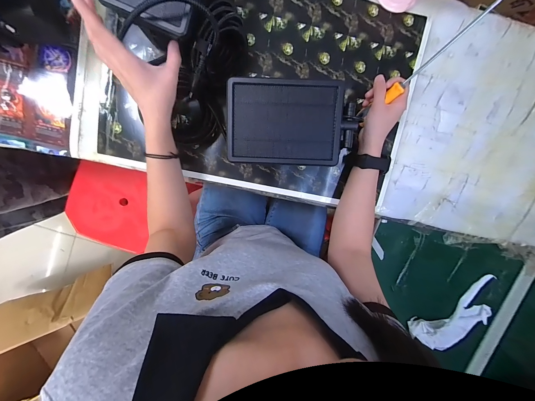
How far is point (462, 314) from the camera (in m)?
0.54
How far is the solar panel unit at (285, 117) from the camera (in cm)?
32.7
